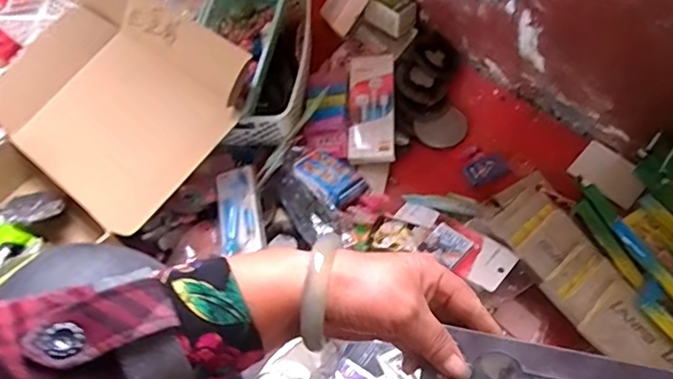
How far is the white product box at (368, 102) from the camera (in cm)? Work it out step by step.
Opposite edges: (371, 55), (371, 164)
Real size ~ 18.7 cm
Size in the image = 164 - 55 = 109 px
Focal length ~ 530 px
Distance from the camera = focal length * real size / size in the image = 530 * 18.7 / 109 = 90.9 cm
